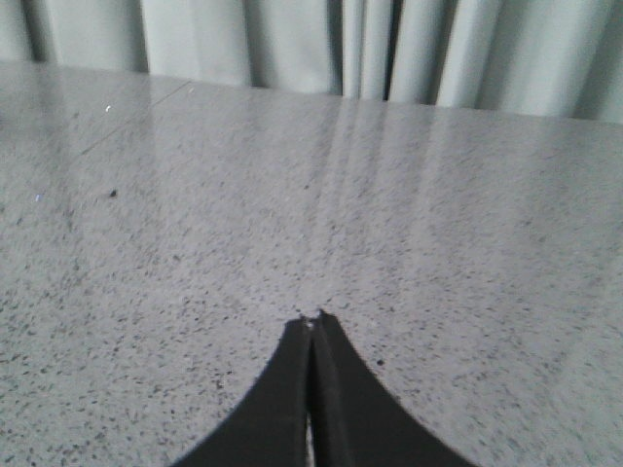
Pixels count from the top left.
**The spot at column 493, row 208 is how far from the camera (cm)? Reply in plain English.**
Maybe 34.8 cm.

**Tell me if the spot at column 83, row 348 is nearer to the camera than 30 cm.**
Yep.

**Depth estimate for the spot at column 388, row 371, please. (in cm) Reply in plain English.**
20.6 cm from the camera.

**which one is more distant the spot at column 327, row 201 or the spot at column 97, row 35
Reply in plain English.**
The spot at column 97, row 35 is deeper.

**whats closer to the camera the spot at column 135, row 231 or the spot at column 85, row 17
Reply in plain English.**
The closer one is the spot at column 135, row 231.

